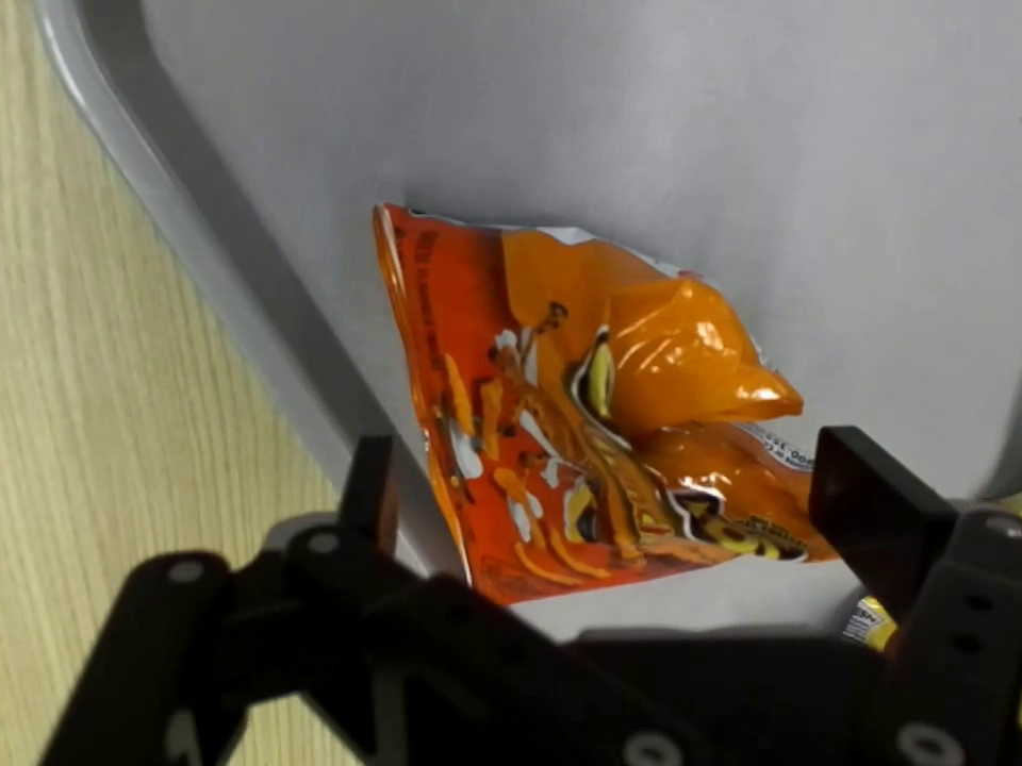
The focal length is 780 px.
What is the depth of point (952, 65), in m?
0.203
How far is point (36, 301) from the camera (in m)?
0.221
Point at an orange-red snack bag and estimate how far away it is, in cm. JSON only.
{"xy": [558, 426], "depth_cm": 17.4}
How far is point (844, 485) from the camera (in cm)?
14.4
